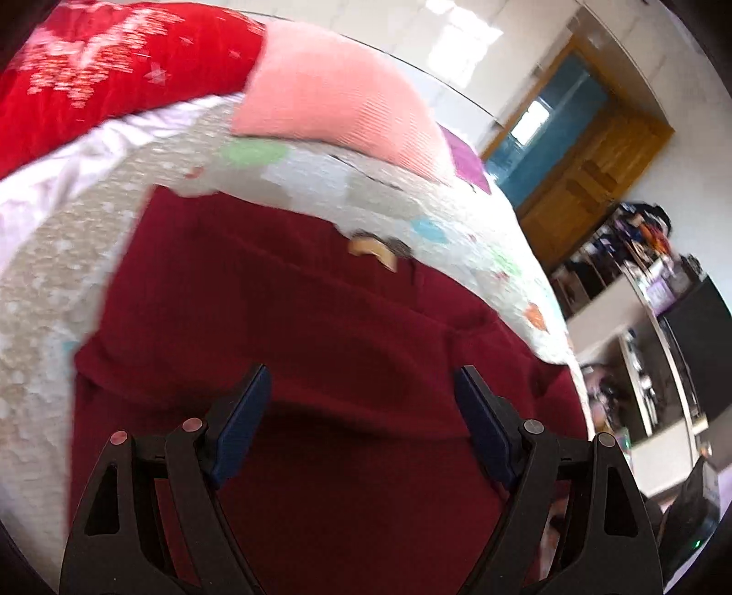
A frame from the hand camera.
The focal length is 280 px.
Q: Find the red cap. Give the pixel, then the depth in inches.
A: Not in view
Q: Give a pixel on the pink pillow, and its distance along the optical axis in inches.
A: 338,96, 12.9 inches
